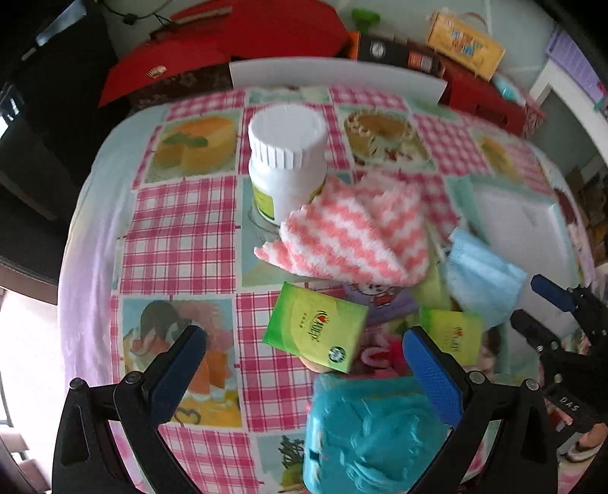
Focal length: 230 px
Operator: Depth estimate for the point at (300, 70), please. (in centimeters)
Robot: 29.2
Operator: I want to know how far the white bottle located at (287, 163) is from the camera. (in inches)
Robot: 5.1
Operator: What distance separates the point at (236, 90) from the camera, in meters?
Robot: 0.273
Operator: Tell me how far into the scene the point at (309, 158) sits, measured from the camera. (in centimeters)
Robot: 13.2
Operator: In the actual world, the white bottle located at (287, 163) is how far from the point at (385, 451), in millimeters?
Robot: 170
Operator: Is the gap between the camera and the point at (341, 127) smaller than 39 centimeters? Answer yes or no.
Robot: yes
